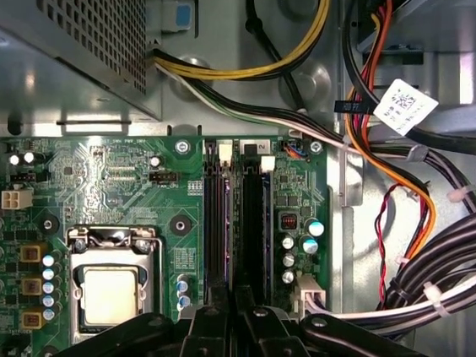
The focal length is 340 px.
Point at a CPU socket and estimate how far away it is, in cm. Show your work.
Location: (115, 260)
Endpoints: (69, 285), (162, 281)
Size in the image = √((162 - 69)² + (285 - 281)²) = 93 px
Physical size ≈ 5.0 cm
Depth = focal length · physical size / size in the image = 340 · 5.0 / 93 = 18.3 cm
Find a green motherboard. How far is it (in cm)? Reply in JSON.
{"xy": [56, 226], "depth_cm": 18.7}
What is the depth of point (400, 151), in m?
0.16
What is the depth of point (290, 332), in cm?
9.5
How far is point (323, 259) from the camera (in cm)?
17.8
